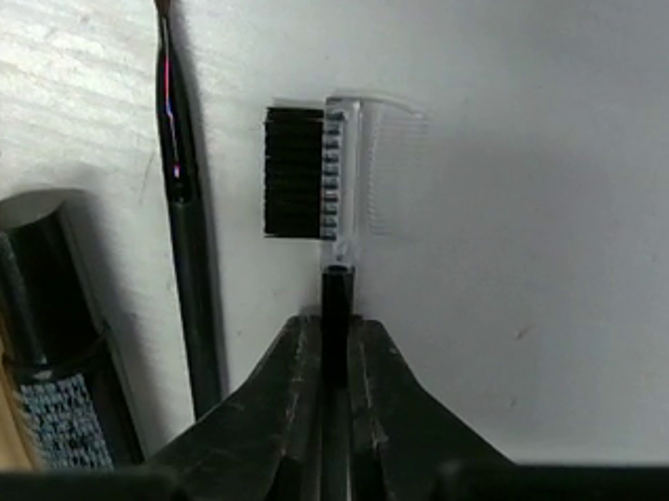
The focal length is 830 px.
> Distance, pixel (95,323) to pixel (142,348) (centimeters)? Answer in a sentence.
The direct distance between pixel (95,323) and pixel (142,348) works out to 1.4 centimeters.
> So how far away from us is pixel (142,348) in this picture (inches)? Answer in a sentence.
From where the picture was taken, pixel (142,348) is about 6.0 inches away.
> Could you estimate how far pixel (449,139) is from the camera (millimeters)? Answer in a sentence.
Along the camera's viewing axis, pixel (449,139) is 133 millimeters out.
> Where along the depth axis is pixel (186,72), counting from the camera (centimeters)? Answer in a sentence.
Pixel (186,72) has a depth from the camera of 12.9 centimeters.
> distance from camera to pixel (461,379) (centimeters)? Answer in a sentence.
Looking through the camera, pixel (461,379) is about 15.4 centimeters away.
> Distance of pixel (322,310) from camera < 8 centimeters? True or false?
False
